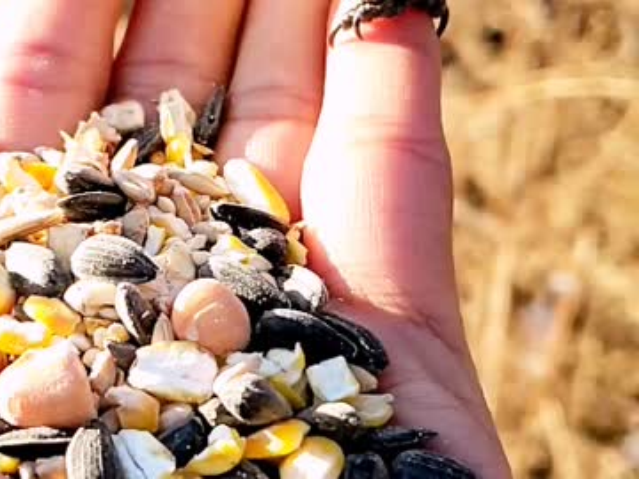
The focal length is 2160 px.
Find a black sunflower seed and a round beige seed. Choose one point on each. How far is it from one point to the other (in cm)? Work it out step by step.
Black sunflower seed: pixel (302, 334), depth: about 23.9 cm
Round beige seed: pixel (45, 389), depth: about 22.6 cm
Difference across the image: about 2.8 cm
Depth difference = 23.9 - 22.6 = 1.3 cm
Straight-line distance = sqrt(difference across the image^2 + depth difference^2) = sqrt(2.8^2 + 1.3^2) = 3.1 cm
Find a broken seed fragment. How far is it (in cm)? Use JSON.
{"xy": [174, 371], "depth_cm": 23.2}
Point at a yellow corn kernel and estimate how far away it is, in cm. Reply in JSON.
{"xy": [276, 440], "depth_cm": 22.9}
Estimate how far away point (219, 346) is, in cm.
23.6
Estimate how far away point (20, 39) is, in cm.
28.1
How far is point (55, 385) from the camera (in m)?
0.226
